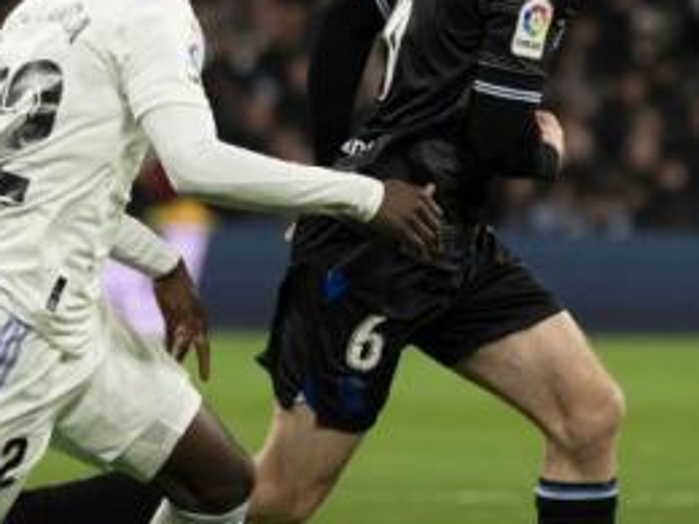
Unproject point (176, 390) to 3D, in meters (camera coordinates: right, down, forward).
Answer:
(-0.37, 0.28, 14.70)

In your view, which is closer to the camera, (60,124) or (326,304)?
(60,124)

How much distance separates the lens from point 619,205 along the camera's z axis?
5343cm

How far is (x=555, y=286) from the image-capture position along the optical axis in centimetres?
5146

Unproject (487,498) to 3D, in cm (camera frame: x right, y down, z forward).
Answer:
(60, 103, 2986)

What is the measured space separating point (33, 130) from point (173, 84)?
0.32 m

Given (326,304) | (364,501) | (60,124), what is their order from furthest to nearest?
(364,501)
(326,304)
(60,124)

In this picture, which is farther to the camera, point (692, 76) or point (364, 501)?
point (692, 76)

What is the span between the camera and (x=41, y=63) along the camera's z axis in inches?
559

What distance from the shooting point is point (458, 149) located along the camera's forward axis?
1687 cm

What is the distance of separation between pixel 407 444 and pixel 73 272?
21.0 metres

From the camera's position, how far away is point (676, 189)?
53990 mm

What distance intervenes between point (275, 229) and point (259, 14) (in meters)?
3.99

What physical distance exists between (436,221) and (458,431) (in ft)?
73.4

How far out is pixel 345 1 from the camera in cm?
1759

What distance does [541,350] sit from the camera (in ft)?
54.7

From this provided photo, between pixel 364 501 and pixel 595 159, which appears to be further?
pixel 595 159

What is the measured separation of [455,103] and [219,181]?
2937 millimetres

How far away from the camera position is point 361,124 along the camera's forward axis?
17.4 m

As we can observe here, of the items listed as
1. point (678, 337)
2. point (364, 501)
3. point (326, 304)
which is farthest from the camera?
point (678, 337)

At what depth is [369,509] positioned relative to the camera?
28938mm

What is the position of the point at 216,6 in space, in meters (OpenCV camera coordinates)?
(-1.08, -2.07, 55.53)

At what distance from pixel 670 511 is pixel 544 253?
2215 centimetres
